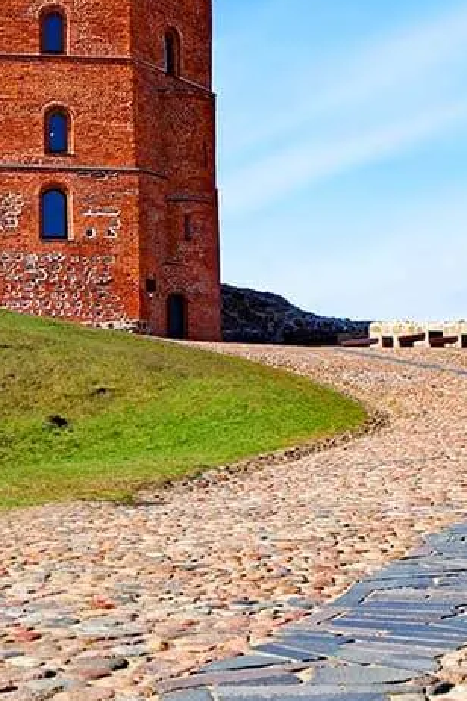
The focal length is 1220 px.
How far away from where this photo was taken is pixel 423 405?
23.6m

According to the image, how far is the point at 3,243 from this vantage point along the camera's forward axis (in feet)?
123

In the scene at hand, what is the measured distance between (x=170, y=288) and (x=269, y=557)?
105 feet

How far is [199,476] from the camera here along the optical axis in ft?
50.9

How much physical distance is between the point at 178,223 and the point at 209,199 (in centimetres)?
158

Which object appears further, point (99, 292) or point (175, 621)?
point (99, 292)

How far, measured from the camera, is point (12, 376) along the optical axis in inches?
862

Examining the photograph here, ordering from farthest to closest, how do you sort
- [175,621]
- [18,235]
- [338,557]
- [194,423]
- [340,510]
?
[18,235], [194,423], [340,510], [338,557], [175,621]

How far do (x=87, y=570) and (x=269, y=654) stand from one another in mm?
3059

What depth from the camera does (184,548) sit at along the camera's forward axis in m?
9.18

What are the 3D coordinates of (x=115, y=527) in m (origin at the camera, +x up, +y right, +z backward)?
(-1.56, -1.03, -10.74)

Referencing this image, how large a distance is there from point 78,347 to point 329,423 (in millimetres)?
6076

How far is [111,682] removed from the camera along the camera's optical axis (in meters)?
4.88

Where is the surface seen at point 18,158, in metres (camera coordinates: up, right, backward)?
(6.06, -6.75, -38.25)

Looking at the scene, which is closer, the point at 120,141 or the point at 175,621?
the point at 175,621

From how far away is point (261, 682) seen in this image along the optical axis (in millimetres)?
4839

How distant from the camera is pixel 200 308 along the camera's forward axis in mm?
40881

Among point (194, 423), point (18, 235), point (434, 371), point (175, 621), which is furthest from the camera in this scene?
point (18, 235)

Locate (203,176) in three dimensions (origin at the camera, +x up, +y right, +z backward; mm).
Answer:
(6004, -1022, -41999)

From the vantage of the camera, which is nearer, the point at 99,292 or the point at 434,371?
the point at 434,371

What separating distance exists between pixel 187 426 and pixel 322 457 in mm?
3500

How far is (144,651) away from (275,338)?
39936 millimetres

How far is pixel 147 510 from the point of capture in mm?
12210
